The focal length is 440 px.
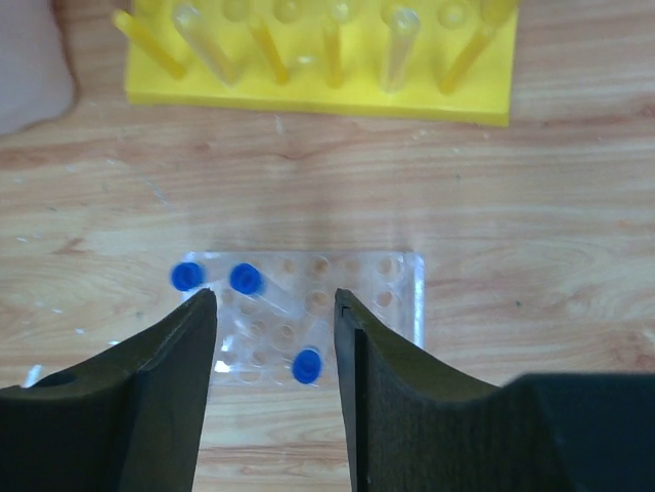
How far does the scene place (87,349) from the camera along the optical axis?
280mm

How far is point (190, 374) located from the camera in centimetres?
11.0

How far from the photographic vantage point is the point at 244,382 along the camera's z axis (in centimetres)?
27.4

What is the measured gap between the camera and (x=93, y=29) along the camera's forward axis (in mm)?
279

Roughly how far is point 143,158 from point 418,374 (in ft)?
0.831

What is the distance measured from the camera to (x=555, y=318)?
265 millimetres

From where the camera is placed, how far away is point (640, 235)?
26.3 cm

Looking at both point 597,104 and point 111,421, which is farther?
point 597,104

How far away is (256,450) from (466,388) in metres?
0.237

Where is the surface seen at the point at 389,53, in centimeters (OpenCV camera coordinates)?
(2.9, -9.1, 21.0)

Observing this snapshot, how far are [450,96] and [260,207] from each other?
12.8 centimetres

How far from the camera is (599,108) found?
0.263 m

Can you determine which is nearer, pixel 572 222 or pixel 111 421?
pixel 111 421

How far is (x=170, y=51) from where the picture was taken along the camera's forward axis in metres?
0.261

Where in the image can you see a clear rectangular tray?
[376, 297]

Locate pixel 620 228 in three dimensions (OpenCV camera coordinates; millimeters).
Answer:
(167, -10, 263)

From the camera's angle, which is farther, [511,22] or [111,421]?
[511,22]

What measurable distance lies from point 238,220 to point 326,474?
16.6 centimetres
